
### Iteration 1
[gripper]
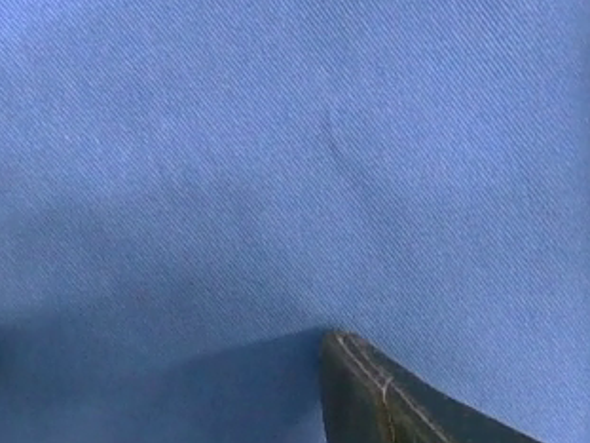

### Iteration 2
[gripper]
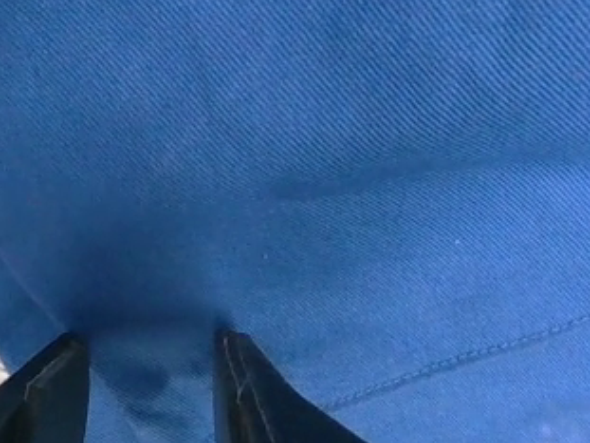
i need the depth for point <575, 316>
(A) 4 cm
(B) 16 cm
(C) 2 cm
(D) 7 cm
(B)
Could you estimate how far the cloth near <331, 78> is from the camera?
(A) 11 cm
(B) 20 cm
(A)

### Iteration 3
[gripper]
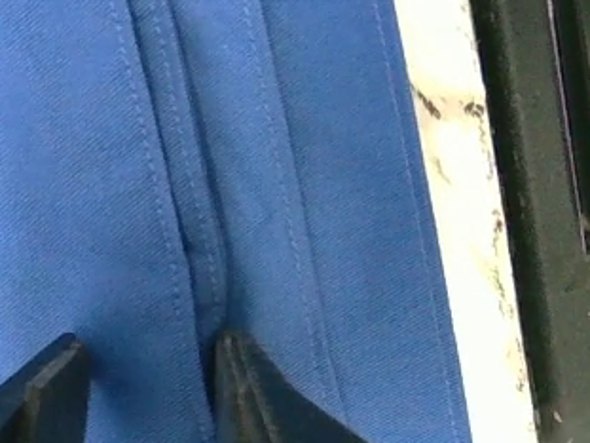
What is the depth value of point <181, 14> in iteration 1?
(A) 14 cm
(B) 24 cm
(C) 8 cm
(A)
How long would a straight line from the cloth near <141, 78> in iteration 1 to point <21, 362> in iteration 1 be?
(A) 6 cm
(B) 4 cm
(A)
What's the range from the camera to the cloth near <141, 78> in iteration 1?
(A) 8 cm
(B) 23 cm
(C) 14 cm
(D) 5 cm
(C)
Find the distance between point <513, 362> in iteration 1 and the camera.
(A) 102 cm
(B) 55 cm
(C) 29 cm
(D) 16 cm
(D)
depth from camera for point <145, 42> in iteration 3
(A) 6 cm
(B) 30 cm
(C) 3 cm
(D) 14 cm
(D)
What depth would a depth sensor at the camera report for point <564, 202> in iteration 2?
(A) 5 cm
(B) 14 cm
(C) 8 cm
(B)
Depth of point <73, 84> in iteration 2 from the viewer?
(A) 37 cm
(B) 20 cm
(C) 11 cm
(C)
